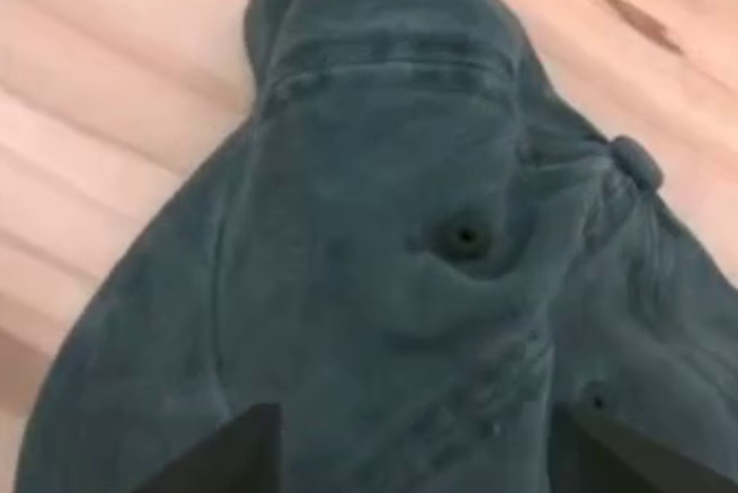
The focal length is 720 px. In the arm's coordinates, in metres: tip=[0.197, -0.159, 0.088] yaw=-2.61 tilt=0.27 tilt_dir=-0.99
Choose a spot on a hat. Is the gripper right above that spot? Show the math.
Hat: at (420, 271)
Going straight down, the gripper lands at: (402, 365)
Gap right in the picture ≈ 0.004 m
Gap up in the picture ≈ 0.022 m
Picture right, in the arm's axes = (cos(yaw), sin(yaw)) = (cos(-2.61), sin(-2.61)) = (-0.862, -0.507)
Picture up, in the arm's axes = (-sin(yaw), cos(yaw)) = (0.507, -0.862)
Move = gap right × picture right + gap up × picture up = 0.004 × (-0.862, -0.507) + 0.022 × (0.507, -0.862) = (0.008, -0.021) m
Target = tip + move = (0.197, -0.159) + (0.008, -0.021) = (0.205, -0.180) m
Distance to move = √(0.008² + (-0.021)²) = 0.022 m
Lined up (within 0.02 m)? 0.022 ≥ 0.02, so no
